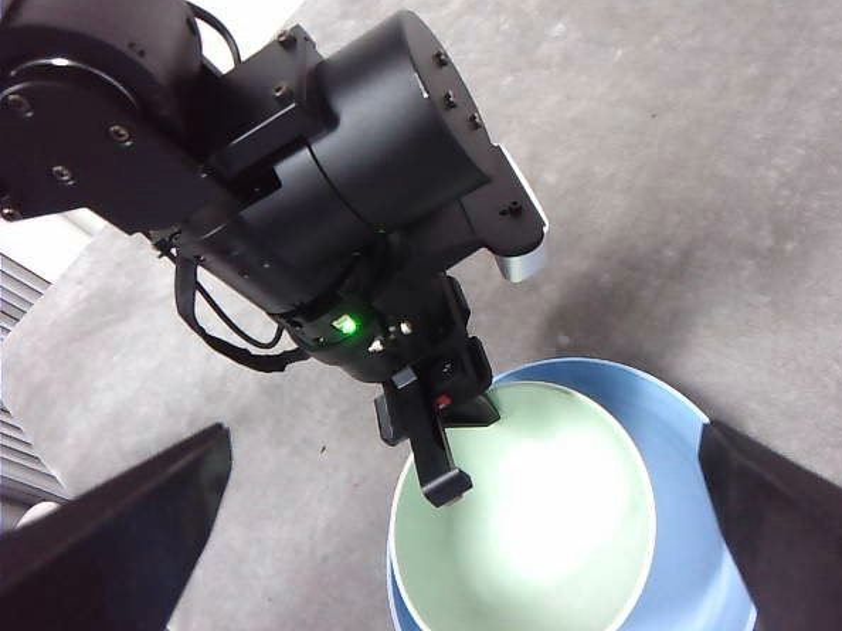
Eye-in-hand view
How far forward along the tool axis does the bowl at (532, 532) sit relative to the gripper's fingertips, in centimeters? Leave out the unit.
16.9
Specify the displacement of the fingertips to the plate at (695, 505), resolved along the gripper's left-right, up-down and forward-back axes. Give it in centimeters.
right: 12.0, down: 15.5, forward: 16.7
Determine the lateral and vertical displacement of the end effector required to align it with the bowl at (532, 532) in the tool frame. Give it in centimeters.
right: 3.6, down: 17.4
